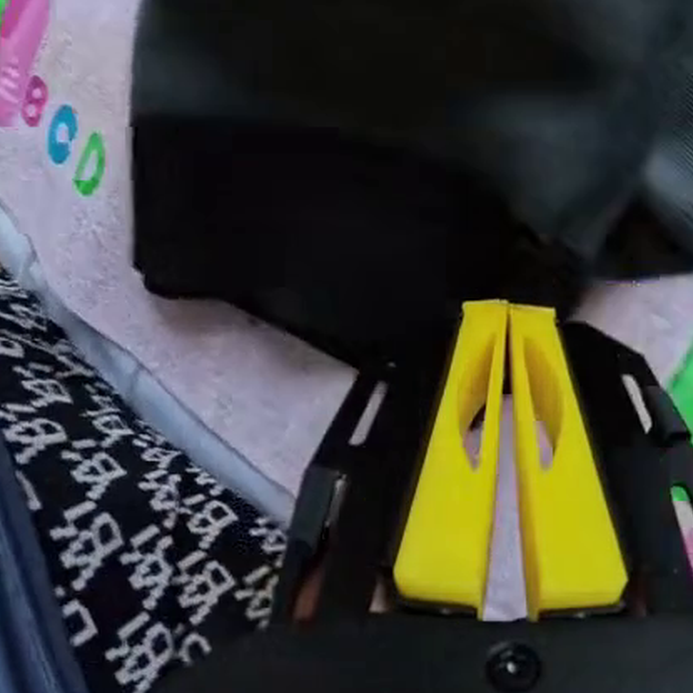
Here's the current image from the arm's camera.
- Between the surface at <688, 309> and the surface at <261, 328>, how far is it? (Unit: centimeters)
= 27.5
- What's the spatial distance between the surface at <293, 359> and the surface at <443, 687>? (Unit: centimeters)
= 28.4
- Report the depth value at the surface at <293, 359>. (Unit: centimeters)
= 32.4
